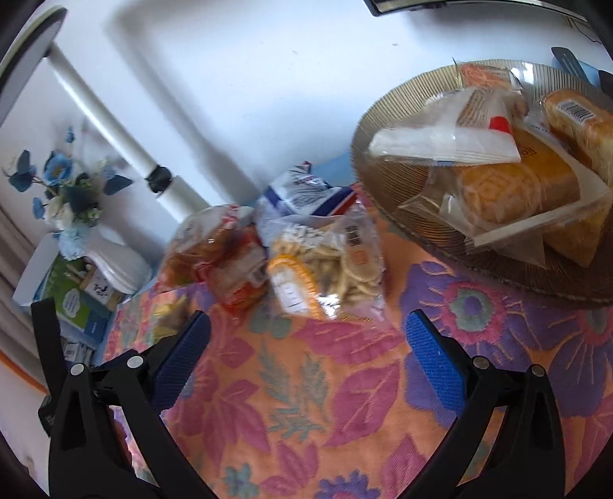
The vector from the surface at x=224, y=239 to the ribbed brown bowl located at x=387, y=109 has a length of 7.4 in.
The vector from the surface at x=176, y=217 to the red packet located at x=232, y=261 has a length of 5.5 in.
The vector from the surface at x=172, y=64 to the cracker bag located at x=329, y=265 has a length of 12.4 in.
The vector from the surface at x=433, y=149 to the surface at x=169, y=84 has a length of 12.6 in.
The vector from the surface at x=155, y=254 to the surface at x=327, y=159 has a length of 16.0 in.
